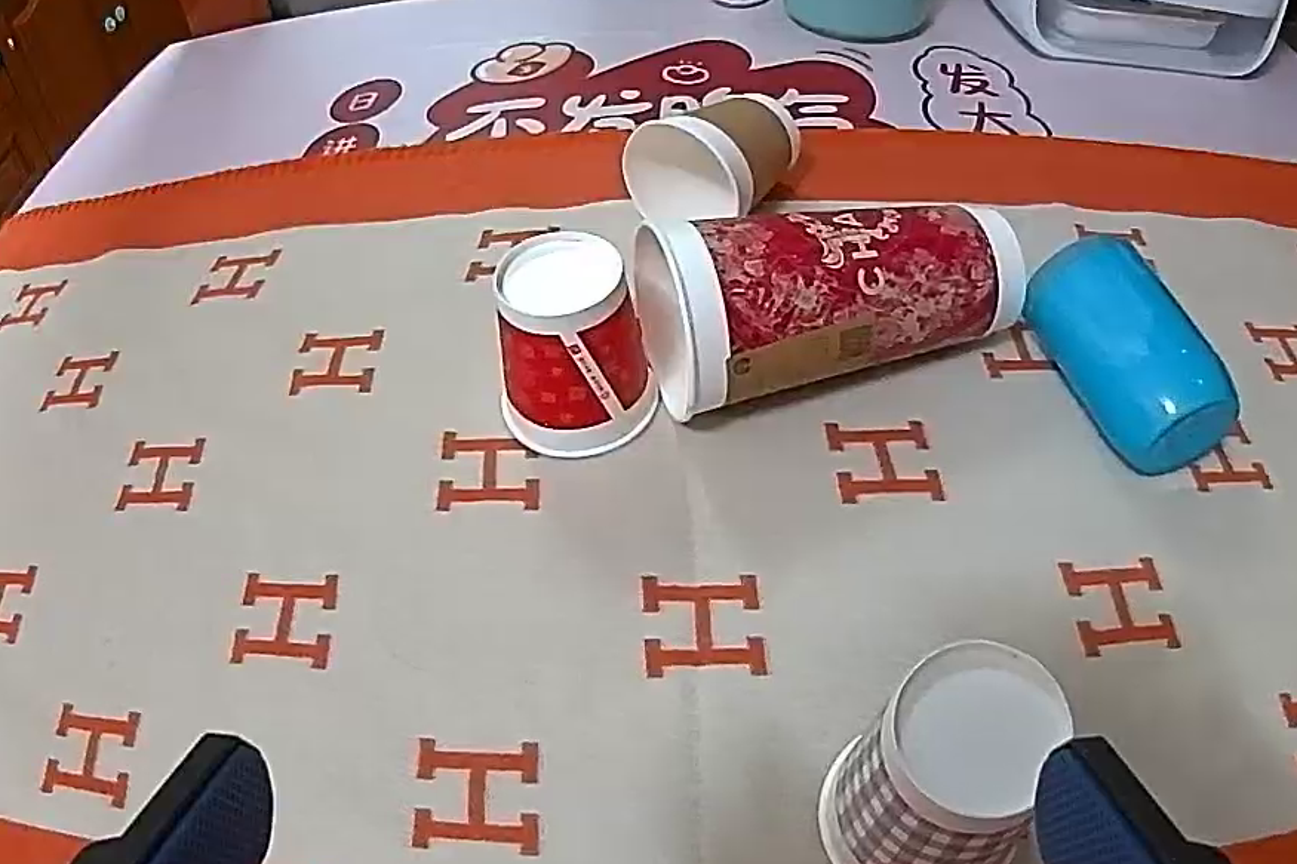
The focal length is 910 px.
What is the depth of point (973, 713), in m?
0.23
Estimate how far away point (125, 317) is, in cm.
48.4
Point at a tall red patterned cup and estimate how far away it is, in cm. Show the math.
Location: (767, 301)
Edge pixels: (808, 211), (853, 371)
Apparent size = √((853 − 808)² + (371 − 211)²) = 166 px
Physical size ≈ 7.0 cm
Depth = focal length × physical size / apparent size = 910 × 7.0 / 166 = 38.4 cm
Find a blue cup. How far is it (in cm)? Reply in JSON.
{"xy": [1146, 375], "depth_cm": 34.5}
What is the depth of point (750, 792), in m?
0.30
